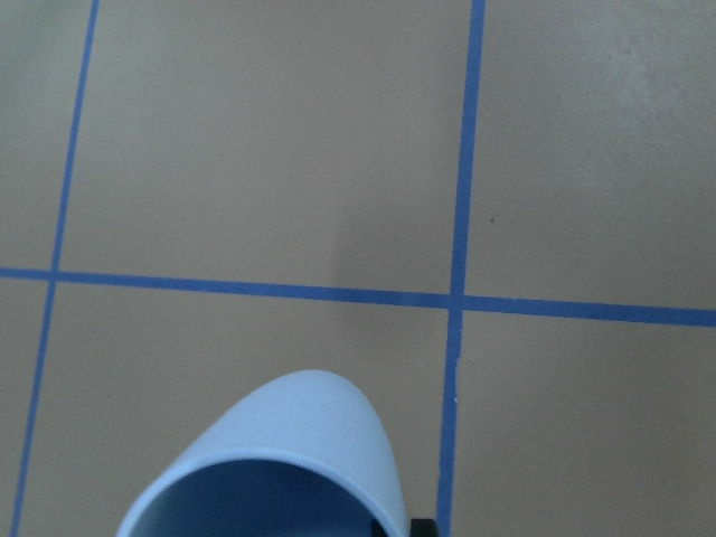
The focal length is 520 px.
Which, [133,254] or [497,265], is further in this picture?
[133,254]

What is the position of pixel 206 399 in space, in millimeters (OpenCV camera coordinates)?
(-123, 108, 417)

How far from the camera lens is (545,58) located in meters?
0.357

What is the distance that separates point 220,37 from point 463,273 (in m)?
0.310

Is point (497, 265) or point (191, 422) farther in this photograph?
point (191, 422)

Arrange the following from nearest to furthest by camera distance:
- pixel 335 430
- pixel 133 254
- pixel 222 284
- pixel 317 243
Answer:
pixel 335 430 < pixel 317 243 < pixel 222 284 < pixel 133 254

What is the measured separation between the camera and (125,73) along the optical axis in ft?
1.657

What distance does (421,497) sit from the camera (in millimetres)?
343

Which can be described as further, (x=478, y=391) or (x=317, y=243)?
(x=317, y=243)

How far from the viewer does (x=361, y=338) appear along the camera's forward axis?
0.376 meters

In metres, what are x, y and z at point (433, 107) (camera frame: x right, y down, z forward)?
(0.056, -0.118, 0.382)

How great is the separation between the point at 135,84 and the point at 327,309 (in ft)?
0.994

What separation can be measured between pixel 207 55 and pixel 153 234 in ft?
0.558

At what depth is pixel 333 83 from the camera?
41.7 centimetres

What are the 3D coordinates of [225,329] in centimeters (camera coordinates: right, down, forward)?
(-10.8, 5.1, 42.0)

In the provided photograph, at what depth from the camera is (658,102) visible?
32.7cm

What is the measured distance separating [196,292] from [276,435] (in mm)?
321

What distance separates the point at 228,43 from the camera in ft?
1.519

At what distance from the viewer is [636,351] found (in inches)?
12.23

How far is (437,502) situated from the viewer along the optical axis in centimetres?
33.8

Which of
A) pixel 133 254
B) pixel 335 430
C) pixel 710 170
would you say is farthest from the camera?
pixel 133 254

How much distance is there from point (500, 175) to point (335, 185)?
125mm

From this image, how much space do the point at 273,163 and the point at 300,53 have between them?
0.097m
